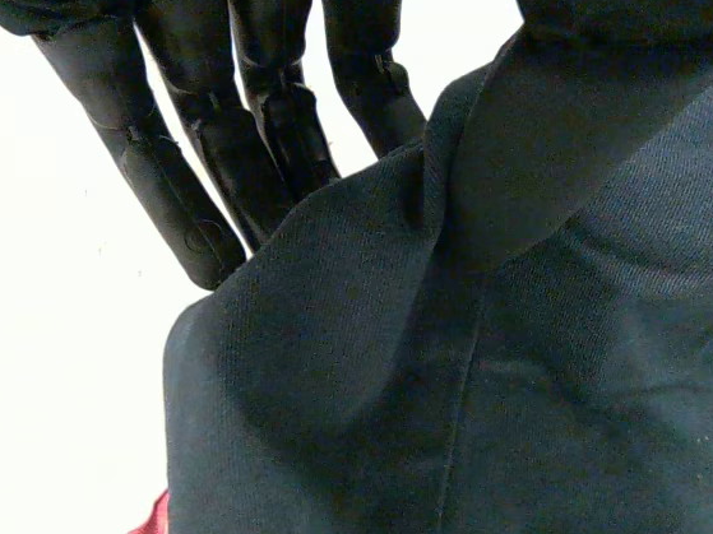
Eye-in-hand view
Checking: how far is the surface at x=130, y=316 from the surface at x=117, y=425 in centimetres? Leave out the unit.
=> 13.9
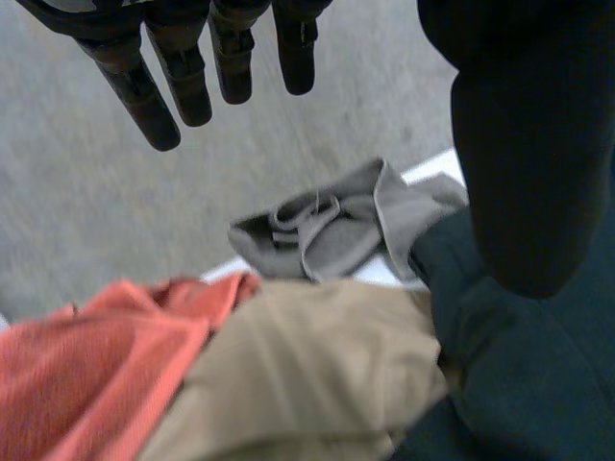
Checking: how far is the surface at x=189, y=190 from the surface at x=308, y=120 in centimetres? Leave out the unit.
=> 25.5
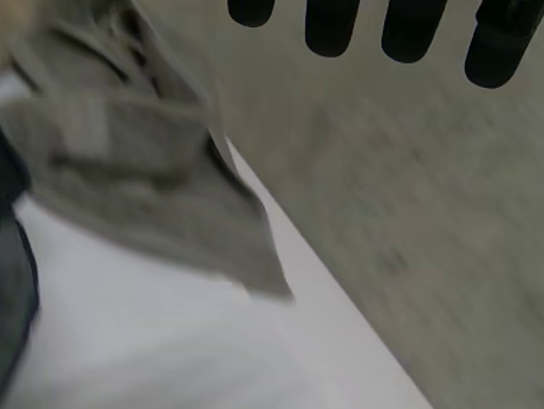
Checking: how far is the surface at x=53, y=110 from the surface at x=523, y=398 in centimetres? Leave out the unit.
=> 55.3
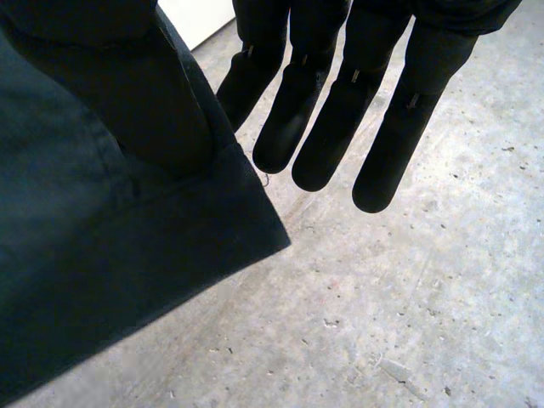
Checking: how far is the surface at x=332, y=336 from the surface at x=469, y=349 in centimetres? Leave out the unit.
=> 22.0
